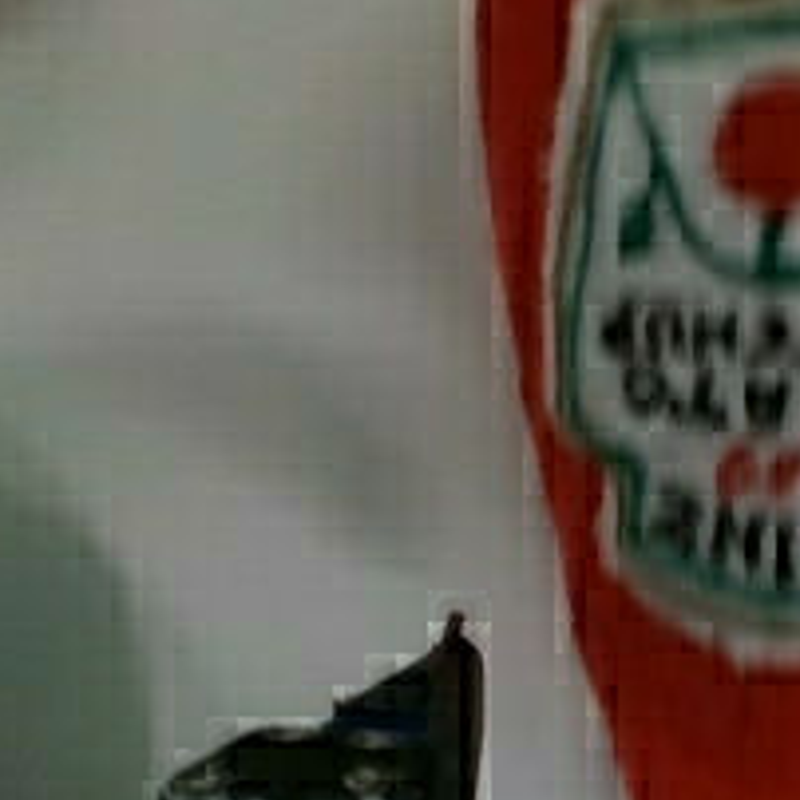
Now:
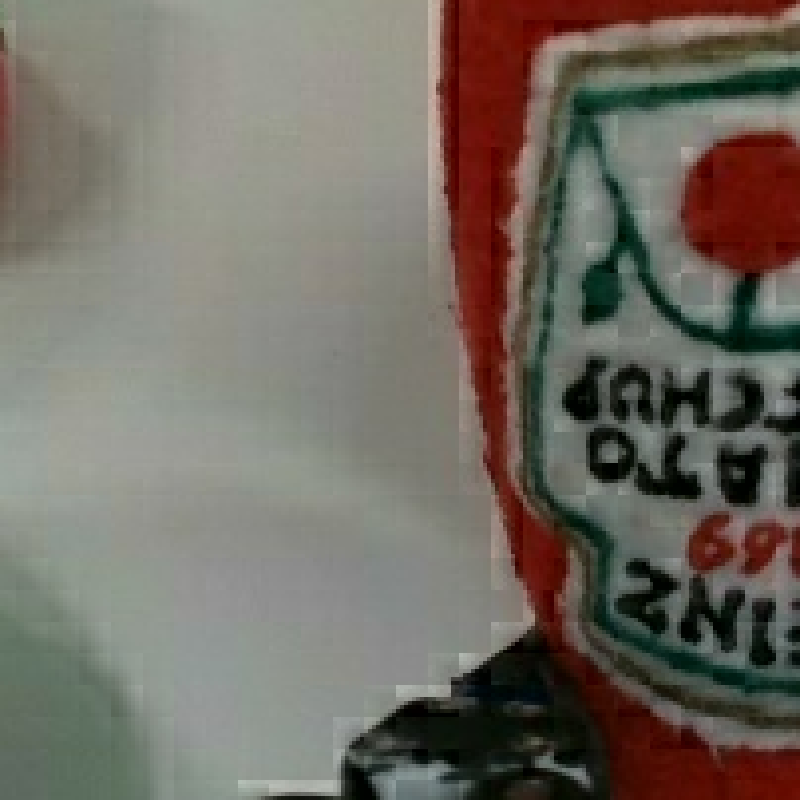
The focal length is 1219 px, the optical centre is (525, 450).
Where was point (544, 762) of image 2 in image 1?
on the gripper
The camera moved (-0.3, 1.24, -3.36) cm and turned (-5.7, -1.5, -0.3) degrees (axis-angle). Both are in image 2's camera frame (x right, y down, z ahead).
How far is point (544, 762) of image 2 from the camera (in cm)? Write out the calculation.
In image 1: it moves with the camera, so can't triangulate
Estimated depth ~ 11.6 cm
